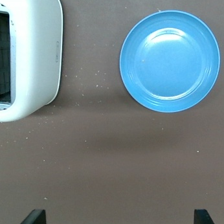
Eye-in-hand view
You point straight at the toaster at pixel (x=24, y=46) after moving 14.8 cm to the left and 14.8 cm up.
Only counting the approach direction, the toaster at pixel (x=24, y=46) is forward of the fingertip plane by 20.1 cm.
